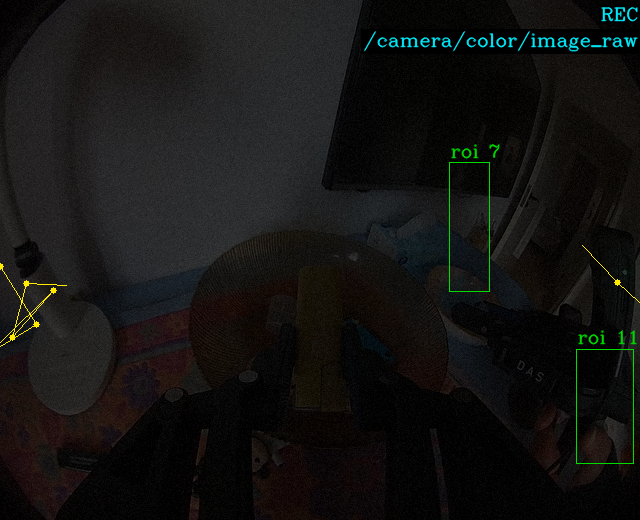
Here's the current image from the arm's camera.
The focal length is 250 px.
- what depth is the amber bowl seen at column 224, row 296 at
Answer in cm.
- 26.1 cm
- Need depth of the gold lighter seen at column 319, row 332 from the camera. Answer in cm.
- 11.8 cm
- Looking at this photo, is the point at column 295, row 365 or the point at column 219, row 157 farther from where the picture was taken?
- the point at column 219, row 157
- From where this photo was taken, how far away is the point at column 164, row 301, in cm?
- 27.3 cm
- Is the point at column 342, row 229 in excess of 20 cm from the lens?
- yep
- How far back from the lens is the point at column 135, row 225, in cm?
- 25.0 cm
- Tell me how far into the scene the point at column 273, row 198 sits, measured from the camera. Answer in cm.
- 35.4 cm
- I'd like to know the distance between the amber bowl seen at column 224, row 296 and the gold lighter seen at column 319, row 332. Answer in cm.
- 17.7 cm
